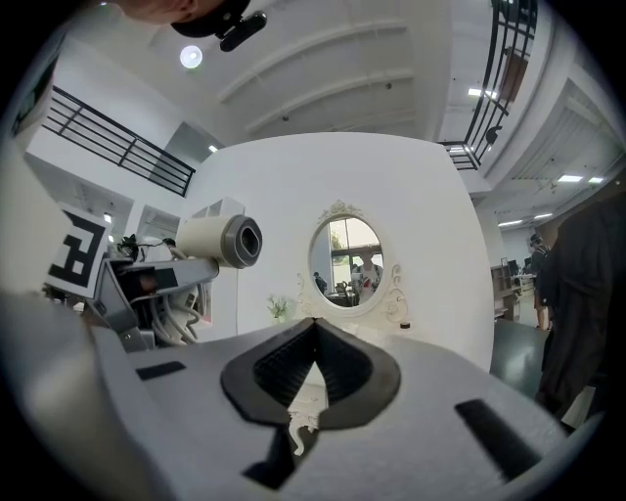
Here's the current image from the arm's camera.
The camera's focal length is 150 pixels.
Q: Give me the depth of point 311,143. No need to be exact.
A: Somewhere near 1.3 m.
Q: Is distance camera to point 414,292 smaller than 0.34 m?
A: No
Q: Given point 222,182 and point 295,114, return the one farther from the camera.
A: The farther one is point 295,114.
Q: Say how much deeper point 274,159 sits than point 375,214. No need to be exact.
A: Looks like 0.6 m.
